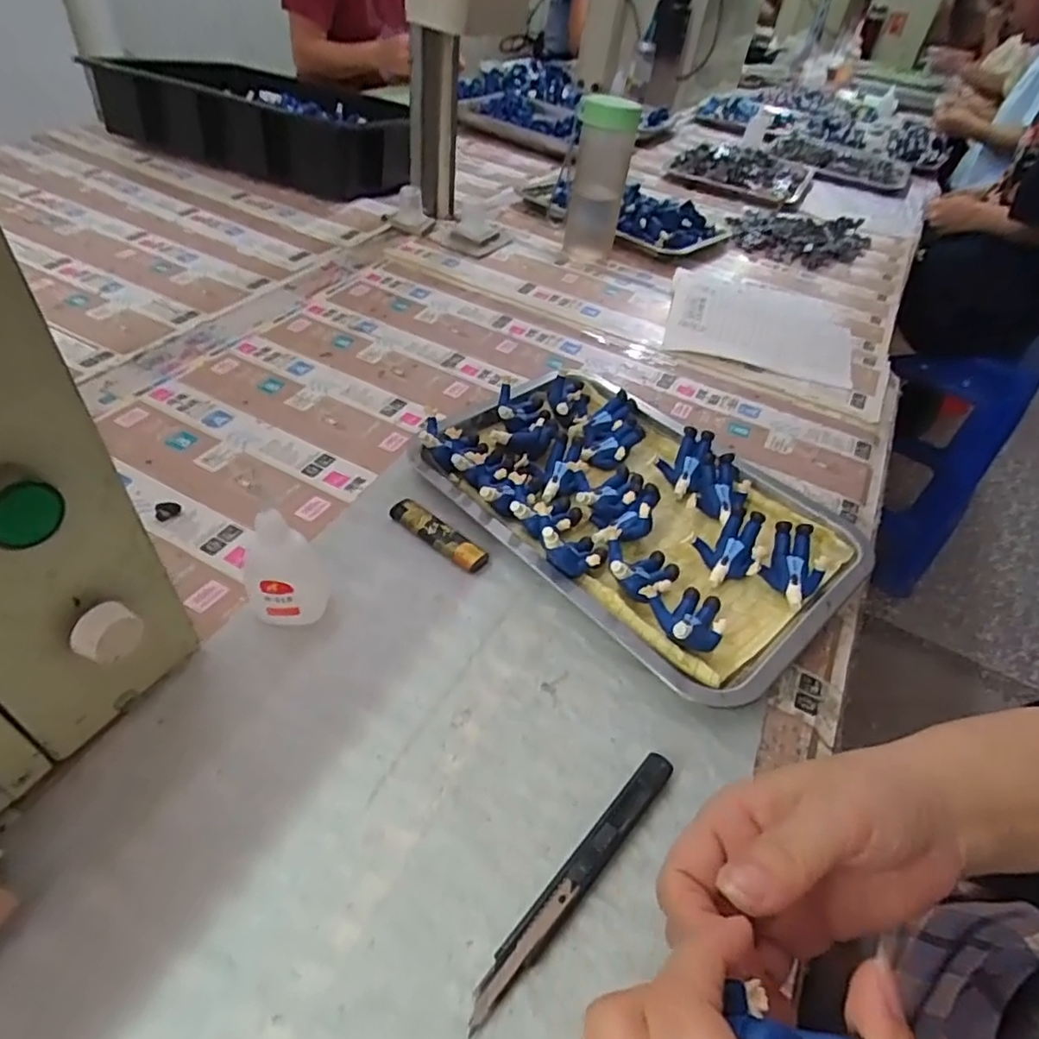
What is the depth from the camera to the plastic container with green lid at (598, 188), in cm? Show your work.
Edges: (613, 95), (576, 259)
Real span parallel to the image plane ≈ 21.7 cm
Span in pixels = sqrt((613 - 576)^2 + (259 - 95)^2) = 168 px
Focal length ≈ 620 px
Distance = focal length * real span / span in pixels = 620 * 21.7 / 168 = 80.1 cm
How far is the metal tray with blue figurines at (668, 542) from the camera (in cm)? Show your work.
Edges: (427, 418), (760, 699)
Real span parallel to the image plane ≈ 32.9 cm
Span in pixels = sqrt((760 - 427)^2 + (699 - 418)^2) = 436 px
Distance = focal length * real span / span in pixels = 620 * 32.9 / 436 = 46.8 cm
